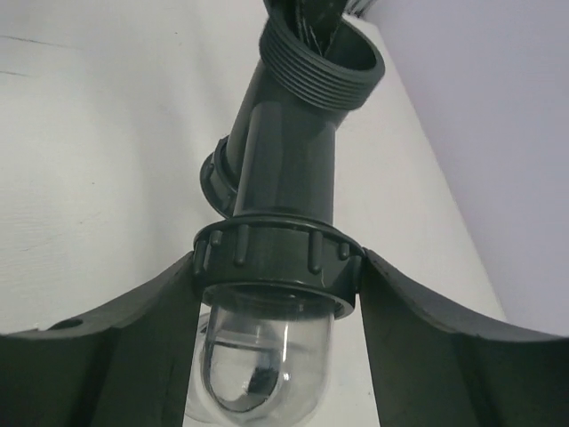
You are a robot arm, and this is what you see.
greater camera distance (pixel (445,209), pixel (182,24)) = pixel (445,209)
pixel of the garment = Garment not visible.
ribbed collar (x, y) = (267,238)
